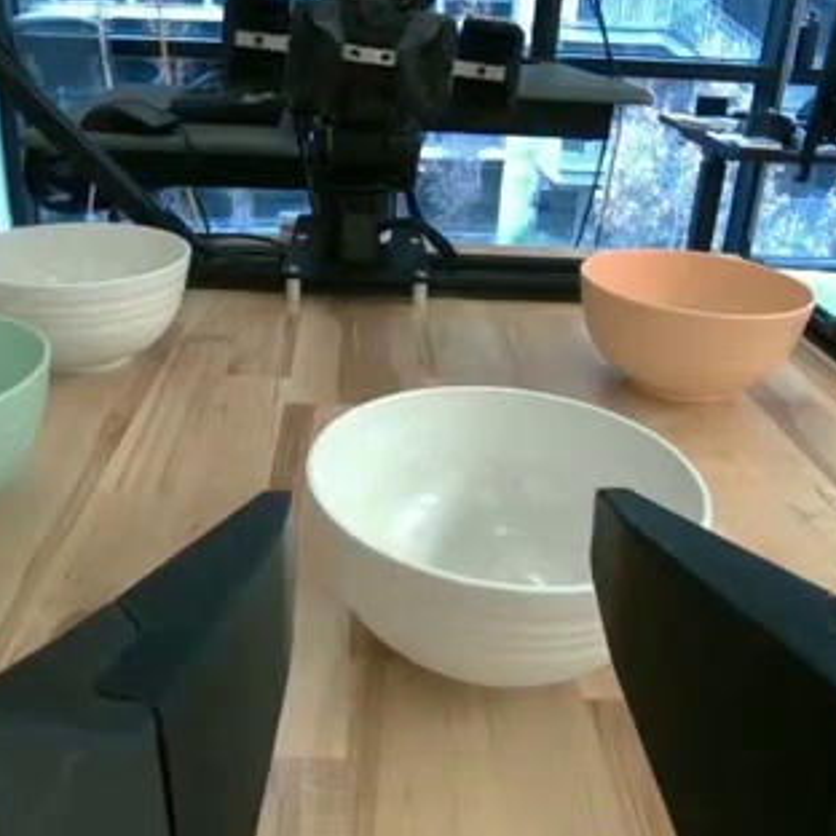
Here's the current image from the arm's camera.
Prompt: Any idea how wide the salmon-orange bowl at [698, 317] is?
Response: 0.130 metres

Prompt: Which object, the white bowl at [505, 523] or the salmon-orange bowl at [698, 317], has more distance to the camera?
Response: the salmon-orange bowl

